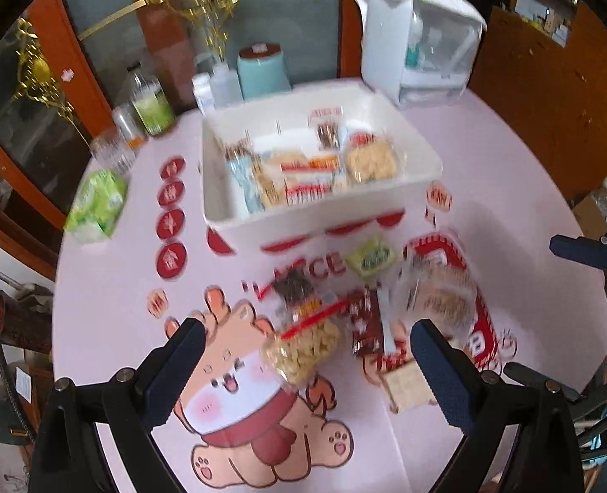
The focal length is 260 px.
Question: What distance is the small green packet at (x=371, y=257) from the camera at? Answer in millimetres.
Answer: It's about 324 mm away.

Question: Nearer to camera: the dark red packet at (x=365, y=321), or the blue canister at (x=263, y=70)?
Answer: Closer: the dark red packet

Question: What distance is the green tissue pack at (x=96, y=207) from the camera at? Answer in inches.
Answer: About 14.5 in.

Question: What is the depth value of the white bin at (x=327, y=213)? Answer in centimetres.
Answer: Close to 31.7 cm.

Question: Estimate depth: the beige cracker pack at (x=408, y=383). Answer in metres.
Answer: Approximately 0.251 m.

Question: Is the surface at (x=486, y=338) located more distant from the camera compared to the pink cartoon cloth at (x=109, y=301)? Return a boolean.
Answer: false

